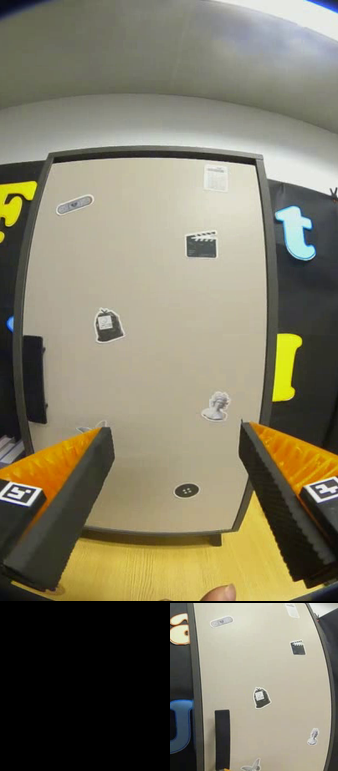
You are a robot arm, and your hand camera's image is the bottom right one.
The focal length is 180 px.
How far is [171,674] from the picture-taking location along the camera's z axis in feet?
2.489

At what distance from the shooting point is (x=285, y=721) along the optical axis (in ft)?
1.340

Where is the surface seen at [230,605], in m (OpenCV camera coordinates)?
(-0.043, -0.245, 0.419)

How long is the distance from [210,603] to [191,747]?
0.710m

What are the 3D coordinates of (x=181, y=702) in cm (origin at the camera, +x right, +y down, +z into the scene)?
(-33.6, 8.3, 75.0)

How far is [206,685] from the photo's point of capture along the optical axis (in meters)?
0.362

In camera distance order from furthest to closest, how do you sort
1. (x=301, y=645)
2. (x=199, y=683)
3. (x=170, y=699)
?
1. (x=170, y=699)
2. (x=301, y=645)
3. (x=199, y=683)

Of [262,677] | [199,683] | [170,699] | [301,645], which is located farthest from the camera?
[170,699]

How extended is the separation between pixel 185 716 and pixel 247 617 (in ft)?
1.903

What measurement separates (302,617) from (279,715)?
331 mm

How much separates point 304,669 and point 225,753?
306 mm

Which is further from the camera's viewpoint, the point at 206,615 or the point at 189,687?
the point at 189,687

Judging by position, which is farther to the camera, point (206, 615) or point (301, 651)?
point (301, 651)

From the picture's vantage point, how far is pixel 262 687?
0.401m

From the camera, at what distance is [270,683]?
0.410 meters

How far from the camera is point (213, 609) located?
15.78 inches

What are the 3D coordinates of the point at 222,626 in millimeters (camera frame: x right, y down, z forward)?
(-67, -167, 398)

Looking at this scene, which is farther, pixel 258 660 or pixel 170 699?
pixel 170 699

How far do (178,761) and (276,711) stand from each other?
0.619 meters

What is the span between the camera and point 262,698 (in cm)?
39.7

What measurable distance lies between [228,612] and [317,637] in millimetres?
272

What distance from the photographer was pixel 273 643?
0.433 metres

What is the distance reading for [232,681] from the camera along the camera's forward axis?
0.381m
